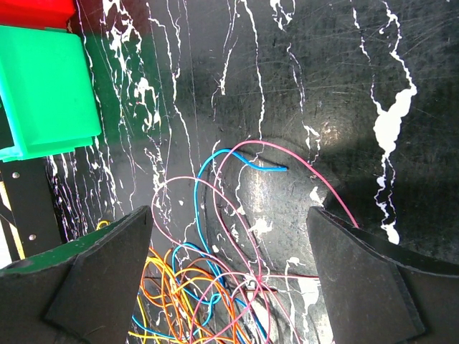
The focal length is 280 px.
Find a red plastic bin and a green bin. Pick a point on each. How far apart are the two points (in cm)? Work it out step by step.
Red plastic bin: at (24, 13), depth ≈ 25.2 cm
Green bin: at (46, 96), depth ≈ 25.9 cm
Gap in the image plane ≈ 7.4 cm
Depth gap = 25.9 − 25.2 = 0.7 cm
Total distance = √(gap in the image plane² + depth gap²) = √(7.4² + 0.7²) = 7.4 cm
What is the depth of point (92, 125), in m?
0.29
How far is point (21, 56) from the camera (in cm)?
24.3
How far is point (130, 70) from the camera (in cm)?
24.2
